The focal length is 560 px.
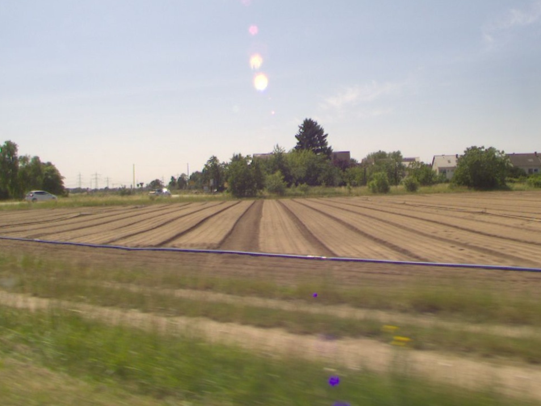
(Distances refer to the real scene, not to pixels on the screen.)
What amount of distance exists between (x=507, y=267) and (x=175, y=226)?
1904 centimetres

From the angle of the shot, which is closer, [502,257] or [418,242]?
[502,257]

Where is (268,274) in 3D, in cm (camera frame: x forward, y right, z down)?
(1090, -3, 135)

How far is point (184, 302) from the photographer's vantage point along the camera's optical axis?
779 centimetres

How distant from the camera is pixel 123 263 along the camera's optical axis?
1334cm

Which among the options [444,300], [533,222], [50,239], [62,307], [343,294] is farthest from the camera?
[533,222]

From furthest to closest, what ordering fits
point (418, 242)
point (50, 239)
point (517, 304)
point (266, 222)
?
point (266, 222) > point (50, 239) > point (418, 242) > point (517, 304)

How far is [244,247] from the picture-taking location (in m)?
16.7

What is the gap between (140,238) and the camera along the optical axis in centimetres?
2092

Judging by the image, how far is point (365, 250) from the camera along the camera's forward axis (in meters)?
14.9

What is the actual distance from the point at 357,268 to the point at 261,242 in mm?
6158

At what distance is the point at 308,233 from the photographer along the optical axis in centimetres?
2278

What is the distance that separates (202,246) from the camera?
56.1 feet

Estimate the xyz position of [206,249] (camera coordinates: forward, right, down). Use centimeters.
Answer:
(1575, -178, 126)

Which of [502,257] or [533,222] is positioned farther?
[533,222]

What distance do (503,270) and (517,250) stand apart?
3.53 meters

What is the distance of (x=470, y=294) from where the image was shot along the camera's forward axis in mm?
7395

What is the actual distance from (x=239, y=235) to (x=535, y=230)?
11108mm

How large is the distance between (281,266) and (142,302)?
15.2 ft

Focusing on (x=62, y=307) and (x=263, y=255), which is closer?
(x=62, y=307)

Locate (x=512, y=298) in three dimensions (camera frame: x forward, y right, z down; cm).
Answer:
(736, 324, 123)

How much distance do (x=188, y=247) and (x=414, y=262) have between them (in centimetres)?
763

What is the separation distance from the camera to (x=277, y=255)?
1409 centimetres
